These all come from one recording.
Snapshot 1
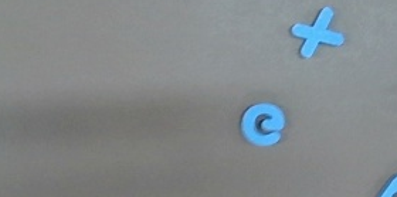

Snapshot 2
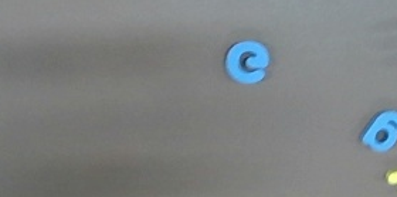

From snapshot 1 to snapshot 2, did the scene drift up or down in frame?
up
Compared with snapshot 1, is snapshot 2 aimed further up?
no
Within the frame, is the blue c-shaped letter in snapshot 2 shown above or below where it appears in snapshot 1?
above
